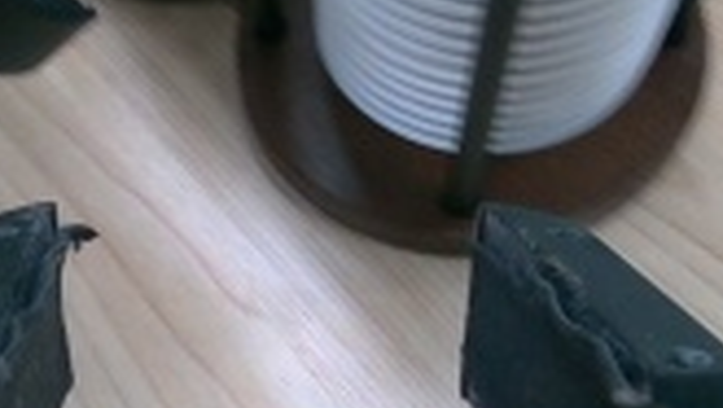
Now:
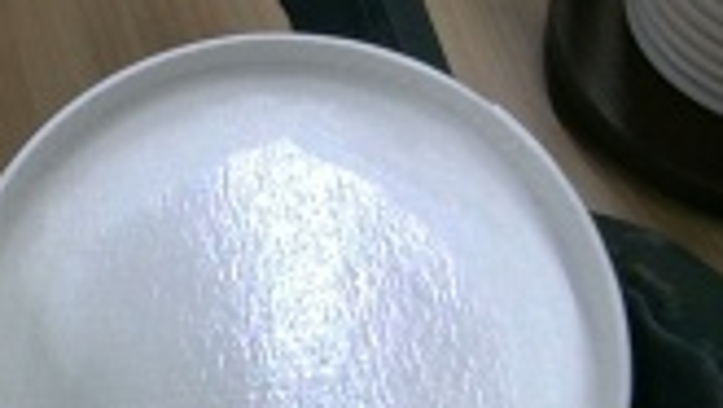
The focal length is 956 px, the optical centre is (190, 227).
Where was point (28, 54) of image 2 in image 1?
out of view
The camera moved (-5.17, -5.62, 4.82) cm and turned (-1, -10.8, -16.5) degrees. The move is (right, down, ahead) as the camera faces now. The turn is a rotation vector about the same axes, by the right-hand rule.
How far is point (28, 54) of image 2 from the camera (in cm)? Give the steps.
In image 1: out of view, so can't triangulate
Depth ≈ 26.7 cm
